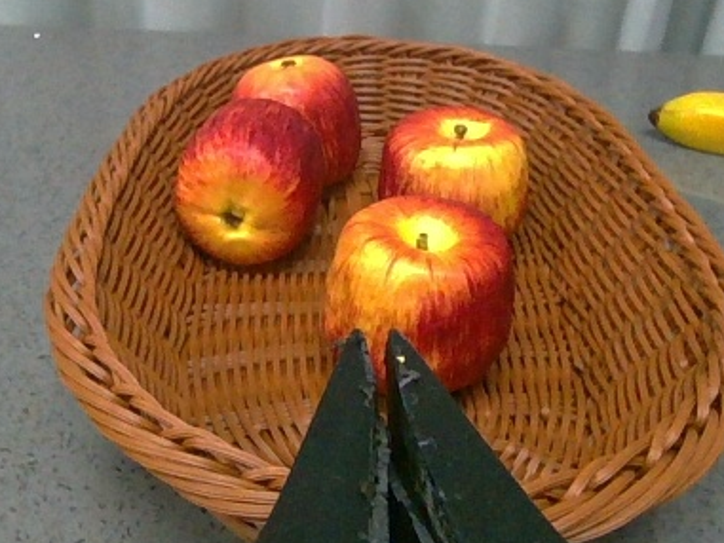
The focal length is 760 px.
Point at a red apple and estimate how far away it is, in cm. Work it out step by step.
Position in the image: (306, 82)
Endpoints: (266, 62), (359, 149)
Span in the image = √((359 - 266)² + (149 - 62)²) = 127 px
True span ≈ 6.6 cm
Distance from the camera = focal length × true span / span in the image = 760 × 6.6 / 127 = 39.5 cm
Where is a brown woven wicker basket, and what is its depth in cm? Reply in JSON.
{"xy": [620, 390], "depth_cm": 26.7}
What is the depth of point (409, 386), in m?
0.085
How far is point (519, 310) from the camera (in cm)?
33.1
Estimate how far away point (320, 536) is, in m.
0.064
